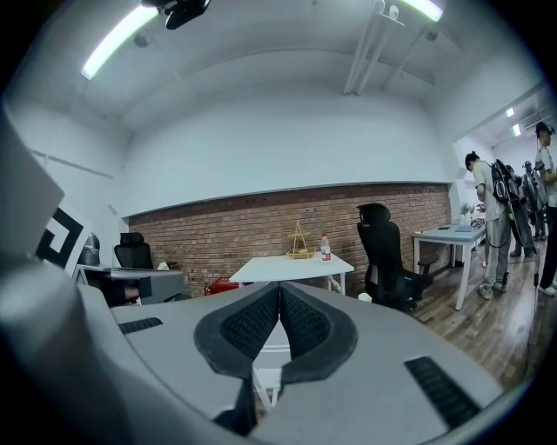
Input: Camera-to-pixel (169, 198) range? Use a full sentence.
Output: The z-distance from the camera to pixel (169, 198) is 1.37 meters.
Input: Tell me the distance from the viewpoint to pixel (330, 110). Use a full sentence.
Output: From the viewpoint of this photo, pixel (330, 110) is 1.30 meters away.
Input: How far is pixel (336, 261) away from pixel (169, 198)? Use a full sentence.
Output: The actual distance between pixel (336, 261) and pixel (169, 198) is close to 1.95 meters.
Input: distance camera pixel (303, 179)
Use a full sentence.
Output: The depth at pixel (303, 179) is 1.27 meters.
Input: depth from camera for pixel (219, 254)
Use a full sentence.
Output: The distance from the camera to pixel (219, 254) is 1.41 meters.
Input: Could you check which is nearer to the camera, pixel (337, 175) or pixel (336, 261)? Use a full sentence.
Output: Between pixel (337, 175) and pixel (336, 261), the one closer to the camera is pixel (336, 261).
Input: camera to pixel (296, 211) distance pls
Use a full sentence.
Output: Pixel (296, 211) is at a depth of 1.39 meters.
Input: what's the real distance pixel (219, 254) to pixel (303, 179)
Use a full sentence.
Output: Taking depth into account, pixel (219, 254) and pixel (303, 179) are 1.23 meters apart.
